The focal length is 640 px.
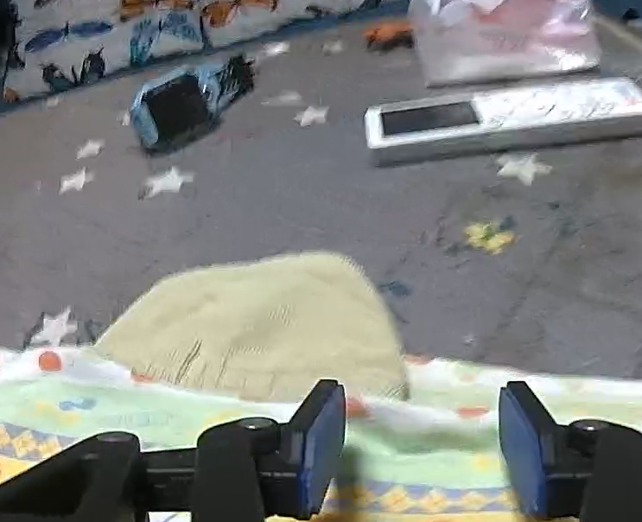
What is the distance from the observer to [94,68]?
62.94 inches

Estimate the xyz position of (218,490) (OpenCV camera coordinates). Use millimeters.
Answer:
(-14, 29, 79)

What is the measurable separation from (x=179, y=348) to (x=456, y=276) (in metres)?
0.111

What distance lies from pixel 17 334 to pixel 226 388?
131mm

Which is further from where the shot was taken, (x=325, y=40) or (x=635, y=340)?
(x=325, y=40)

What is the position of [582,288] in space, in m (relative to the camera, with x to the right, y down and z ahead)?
(0.099, 0.011, 0.232)

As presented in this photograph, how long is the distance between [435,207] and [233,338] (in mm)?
122

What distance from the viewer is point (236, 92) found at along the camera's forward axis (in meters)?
0.437

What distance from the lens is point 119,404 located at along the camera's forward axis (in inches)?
7.71

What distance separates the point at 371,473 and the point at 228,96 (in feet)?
1.053

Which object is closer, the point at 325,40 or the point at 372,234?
the point at 372,234

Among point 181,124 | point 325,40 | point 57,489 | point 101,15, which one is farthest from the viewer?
point 101,15

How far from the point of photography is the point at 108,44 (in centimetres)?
162.2

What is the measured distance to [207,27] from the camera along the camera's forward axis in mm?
1666

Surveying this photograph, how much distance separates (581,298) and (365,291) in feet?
0.268

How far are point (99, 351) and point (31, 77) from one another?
1675 millimetres

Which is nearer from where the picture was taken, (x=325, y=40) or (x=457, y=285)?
(x=457, y=285)

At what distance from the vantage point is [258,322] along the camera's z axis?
22.2cm

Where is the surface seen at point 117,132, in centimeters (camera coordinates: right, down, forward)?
(-14.6, -8.9, 43.7)

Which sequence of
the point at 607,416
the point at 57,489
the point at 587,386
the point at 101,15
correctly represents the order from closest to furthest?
the point at 57,489
the point at 607,416
the point at 587,386
the point at 101,15

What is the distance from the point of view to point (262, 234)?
30.0 cm

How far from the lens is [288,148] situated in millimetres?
366

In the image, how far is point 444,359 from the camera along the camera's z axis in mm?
218
